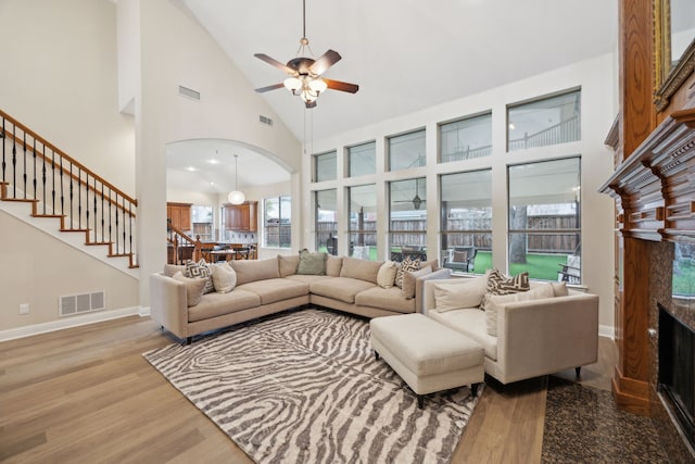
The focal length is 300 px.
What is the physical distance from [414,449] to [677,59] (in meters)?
2.61

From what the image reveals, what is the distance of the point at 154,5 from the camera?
476cm

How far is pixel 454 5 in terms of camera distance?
3.68 metres

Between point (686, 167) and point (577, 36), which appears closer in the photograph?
point (686, 167)

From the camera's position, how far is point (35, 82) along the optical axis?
4.77 metres

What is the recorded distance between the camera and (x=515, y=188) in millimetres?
4469

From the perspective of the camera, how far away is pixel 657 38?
1.79m

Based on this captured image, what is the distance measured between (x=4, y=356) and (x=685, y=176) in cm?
554

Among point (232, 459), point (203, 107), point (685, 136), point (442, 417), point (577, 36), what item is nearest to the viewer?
point (685, 136)

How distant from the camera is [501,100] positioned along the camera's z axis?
14.5ft

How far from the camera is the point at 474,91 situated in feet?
15.2

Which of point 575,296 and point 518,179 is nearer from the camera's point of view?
point 575,296

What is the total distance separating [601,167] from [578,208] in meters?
0.55

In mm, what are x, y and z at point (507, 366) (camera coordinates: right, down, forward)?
(1209, 1016, 2279)

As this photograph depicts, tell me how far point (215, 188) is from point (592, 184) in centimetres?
1073

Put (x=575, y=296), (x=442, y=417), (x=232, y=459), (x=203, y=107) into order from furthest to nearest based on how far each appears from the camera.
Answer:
(x=203, y=107) → (x=575, y=296) → (x=442, y=417) → (x=232, y=459)

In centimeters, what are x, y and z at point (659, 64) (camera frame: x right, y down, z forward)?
(187, -100, 181)

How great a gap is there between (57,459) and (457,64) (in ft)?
18.3

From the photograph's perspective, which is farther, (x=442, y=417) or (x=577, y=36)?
(x=577, y=36)

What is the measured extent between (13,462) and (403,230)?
17.1ft

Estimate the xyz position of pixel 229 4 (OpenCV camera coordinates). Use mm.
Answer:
(-1879, -3620, 4816)

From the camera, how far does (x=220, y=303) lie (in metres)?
3.62

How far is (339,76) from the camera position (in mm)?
5289
